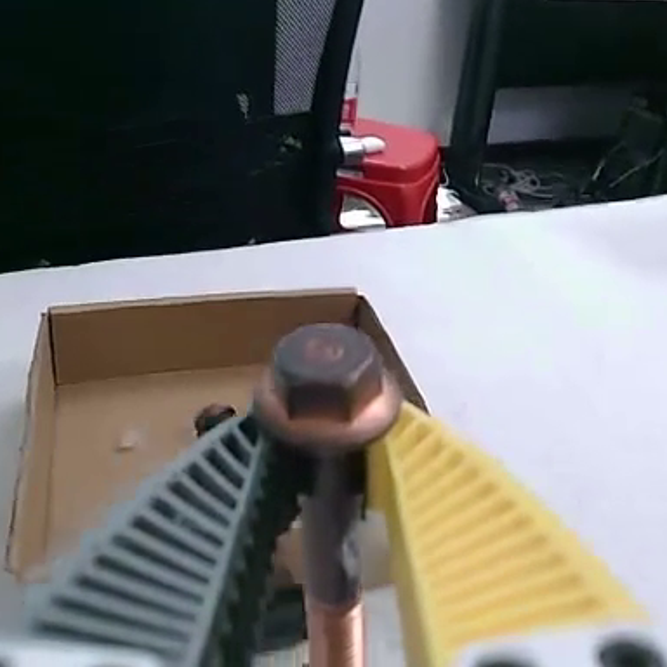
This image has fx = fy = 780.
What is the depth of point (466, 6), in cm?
221.8
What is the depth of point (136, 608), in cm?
8.3
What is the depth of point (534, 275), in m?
0.592
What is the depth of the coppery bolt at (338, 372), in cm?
11.3
